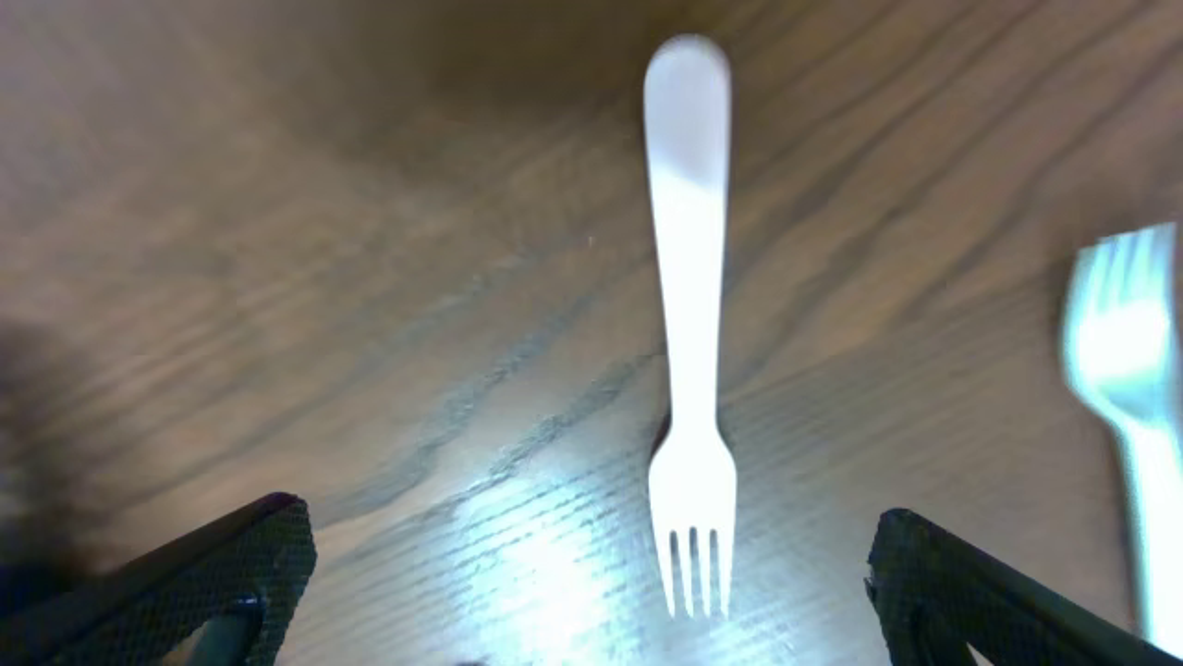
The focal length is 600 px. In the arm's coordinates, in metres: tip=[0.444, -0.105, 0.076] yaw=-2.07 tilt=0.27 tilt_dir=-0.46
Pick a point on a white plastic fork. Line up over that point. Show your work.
White plastic fork: pixel (688, 76)
Spot straight below the gripper: (590, 402)
Offset right in the image ~ 0.026 m
Offset up in the image ~ 0.090 m
Image right, in the arm's axes = (cos(yaw), sin(yaw)) = (cos(-2.07), sin(-2.07)) = (-0.479, -0.878)
Image up, in the arm's axes = (-sin(yaw), cos(yaw)) = (0.878, -0.479)
Move = offset right * image right + offset up * image up = 0.026 * (-0.479, -0.878) + 0.090 * (0.878, -0.479) = (0.067, -0.066) m
New position = tip + move = (0.444, -0.105) + (0.067, -0.066) = (0.511, -0.171) m
Length of the move = sqrt(0.067**2 + (-0.066)**2) = 0.094 m
Lined up before the move (within 0.02 m)? 0.094 >= 0.02, so no
